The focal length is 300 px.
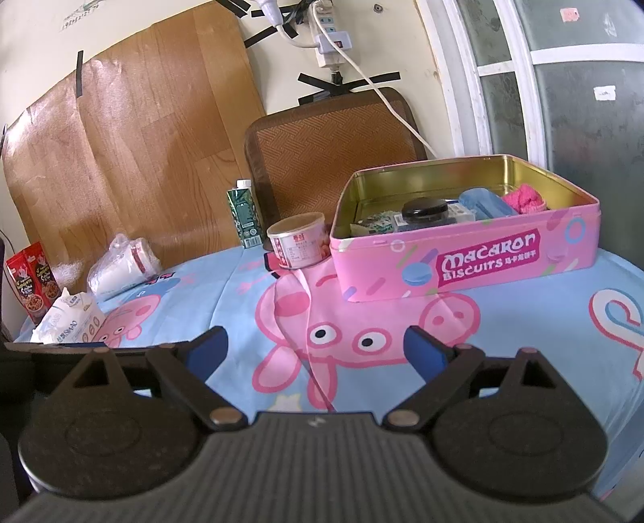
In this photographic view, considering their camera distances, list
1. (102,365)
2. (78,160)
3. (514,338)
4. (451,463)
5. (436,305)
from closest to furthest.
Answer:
(451,463), (102,365), (514,338), (436,305), (78,160)

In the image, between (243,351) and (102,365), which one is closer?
(102,365)

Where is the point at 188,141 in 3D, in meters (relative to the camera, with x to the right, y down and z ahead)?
(-0.265, -0.237, 0.541)

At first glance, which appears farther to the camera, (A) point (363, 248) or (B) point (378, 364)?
(A) point (363, 248)

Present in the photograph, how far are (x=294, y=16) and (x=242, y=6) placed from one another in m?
0.12

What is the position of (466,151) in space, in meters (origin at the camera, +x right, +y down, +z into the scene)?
(0.344, -0.243, 0.603)

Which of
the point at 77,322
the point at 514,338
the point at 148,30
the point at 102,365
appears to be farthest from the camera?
the point at 148,30

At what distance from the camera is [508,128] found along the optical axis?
0.47m

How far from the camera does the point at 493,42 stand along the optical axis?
1.278 ft

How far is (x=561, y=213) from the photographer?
20.6cm

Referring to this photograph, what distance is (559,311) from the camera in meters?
0.19

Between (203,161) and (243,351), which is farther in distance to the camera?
(203,161)

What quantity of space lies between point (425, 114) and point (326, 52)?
0.27 m

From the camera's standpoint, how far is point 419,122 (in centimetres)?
60.3

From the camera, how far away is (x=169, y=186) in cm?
57.5

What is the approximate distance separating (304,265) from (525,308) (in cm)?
27.3

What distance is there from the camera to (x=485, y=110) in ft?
1.71

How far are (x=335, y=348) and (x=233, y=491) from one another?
8.32 inches

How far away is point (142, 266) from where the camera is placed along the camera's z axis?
0.51m

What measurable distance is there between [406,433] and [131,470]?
0.176 ft

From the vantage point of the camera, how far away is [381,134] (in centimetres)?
57.6

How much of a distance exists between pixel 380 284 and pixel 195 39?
1.929 feet

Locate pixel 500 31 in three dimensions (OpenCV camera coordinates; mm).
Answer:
(336, -414, 353)
